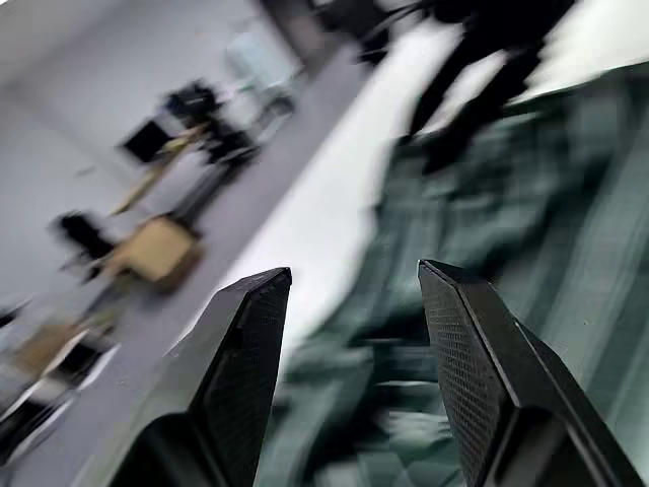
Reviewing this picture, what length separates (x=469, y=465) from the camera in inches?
2.56

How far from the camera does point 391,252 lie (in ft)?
0.95

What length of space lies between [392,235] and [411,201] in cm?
4.2

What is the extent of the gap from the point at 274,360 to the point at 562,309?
0.17 meters

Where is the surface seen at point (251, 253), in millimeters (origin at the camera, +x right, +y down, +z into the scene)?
(-136, -13, 495)

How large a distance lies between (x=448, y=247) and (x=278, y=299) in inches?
7.92

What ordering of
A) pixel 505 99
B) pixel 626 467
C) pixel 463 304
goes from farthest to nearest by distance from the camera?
pixel 505 99 > pixel 463 304 > pixel 626 467

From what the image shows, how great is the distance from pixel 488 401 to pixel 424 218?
0.815ft

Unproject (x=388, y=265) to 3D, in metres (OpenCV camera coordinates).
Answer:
(0.049, 0.004, 0.282)

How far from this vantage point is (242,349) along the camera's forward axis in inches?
2.47

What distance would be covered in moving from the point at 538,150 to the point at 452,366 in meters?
0.26

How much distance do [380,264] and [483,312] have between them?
22.5 centimetres

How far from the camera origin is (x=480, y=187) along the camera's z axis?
271 mm

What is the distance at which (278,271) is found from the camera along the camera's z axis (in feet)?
0.30

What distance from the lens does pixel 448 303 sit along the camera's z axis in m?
0.07

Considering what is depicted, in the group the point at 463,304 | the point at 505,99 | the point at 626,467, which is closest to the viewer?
the point at 626,467

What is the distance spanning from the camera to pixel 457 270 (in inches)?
3.28

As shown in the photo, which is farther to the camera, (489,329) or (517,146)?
(517,146)

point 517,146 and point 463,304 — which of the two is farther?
point 517,146

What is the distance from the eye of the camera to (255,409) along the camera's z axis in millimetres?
69

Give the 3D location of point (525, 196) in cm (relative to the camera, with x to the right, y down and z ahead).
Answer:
(14.7, -5.0, 23.9)

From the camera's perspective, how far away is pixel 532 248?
209 millimetres

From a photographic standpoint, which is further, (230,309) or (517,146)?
(517,146)
